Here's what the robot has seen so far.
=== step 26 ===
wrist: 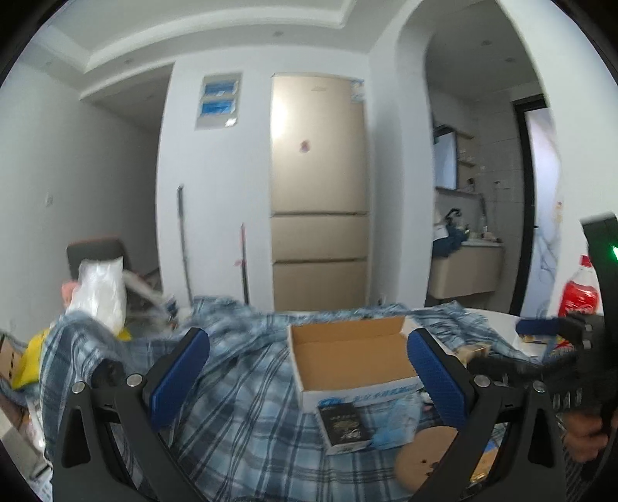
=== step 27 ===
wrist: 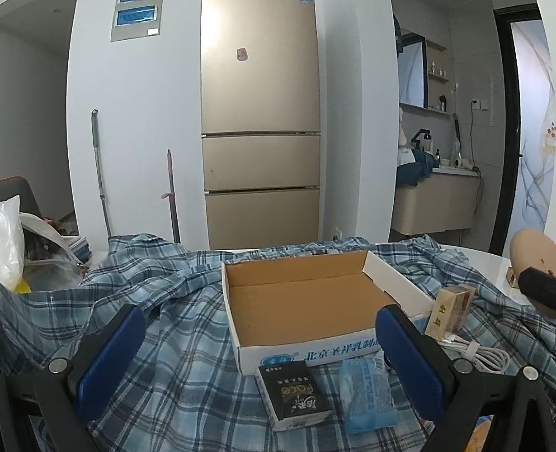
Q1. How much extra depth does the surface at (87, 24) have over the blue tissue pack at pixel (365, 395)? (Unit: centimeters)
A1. 91.6

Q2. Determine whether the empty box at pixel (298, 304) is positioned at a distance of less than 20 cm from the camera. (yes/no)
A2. no

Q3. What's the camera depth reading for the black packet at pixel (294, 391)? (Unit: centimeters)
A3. 20.0

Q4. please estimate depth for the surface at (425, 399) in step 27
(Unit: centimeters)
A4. 6.3

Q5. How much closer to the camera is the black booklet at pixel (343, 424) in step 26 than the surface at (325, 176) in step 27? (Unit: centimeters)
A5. 159.3

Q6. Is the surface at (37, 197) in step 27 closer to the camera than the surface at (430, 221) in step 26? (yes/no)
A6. no

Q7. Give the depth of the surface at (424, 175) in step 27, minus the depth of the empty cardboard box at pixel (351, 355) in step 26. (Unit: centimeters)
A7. 100.9

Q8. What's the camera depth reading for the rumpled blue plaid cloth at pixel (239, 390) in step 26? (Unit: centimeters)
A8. 26.9

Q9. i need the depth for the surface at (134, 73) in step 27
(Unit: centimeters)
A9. 132.1

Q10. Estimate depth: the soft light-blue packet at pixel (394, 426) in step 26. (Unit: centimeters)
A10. 19.5

